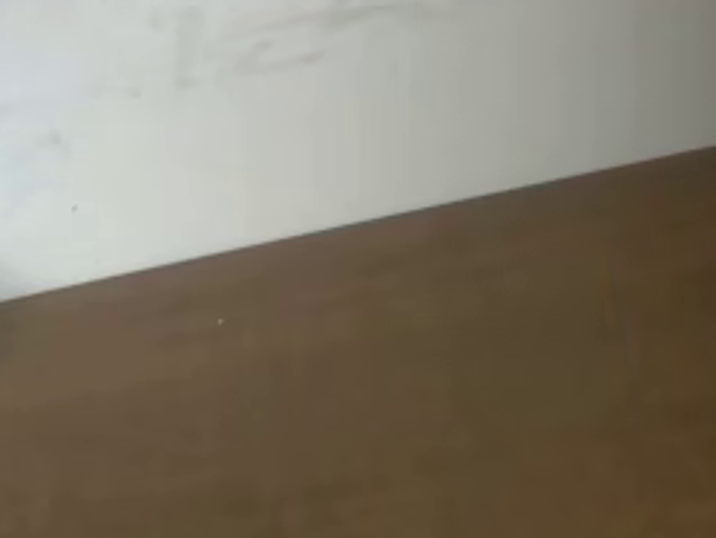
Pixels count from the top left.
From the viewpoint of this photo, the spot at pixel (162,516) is 38.8 centimetres away.
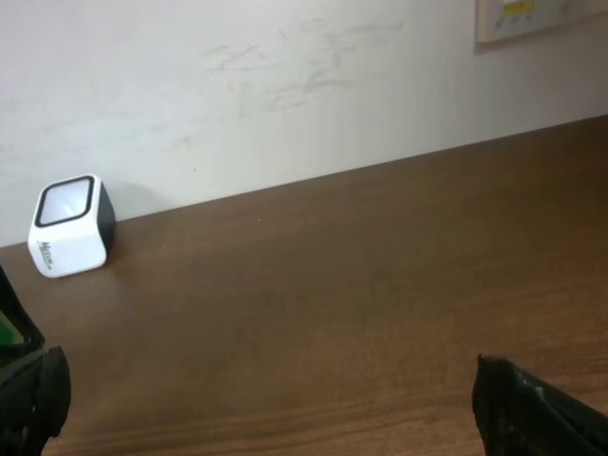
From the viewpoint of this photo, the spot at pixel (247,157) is 61.1 centimetres away.
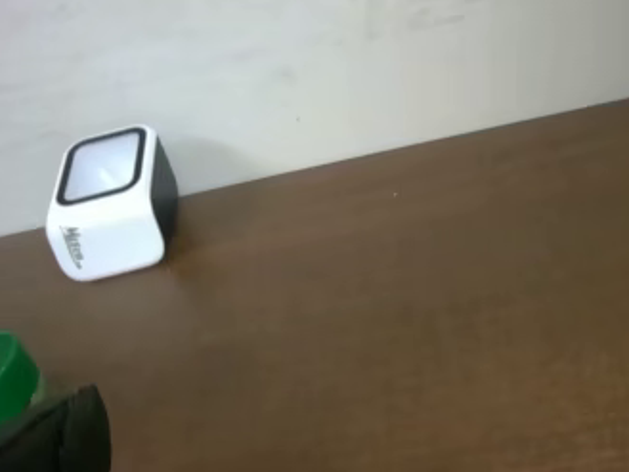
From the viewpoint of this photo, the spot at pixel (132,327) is 48.1 centimetres away.
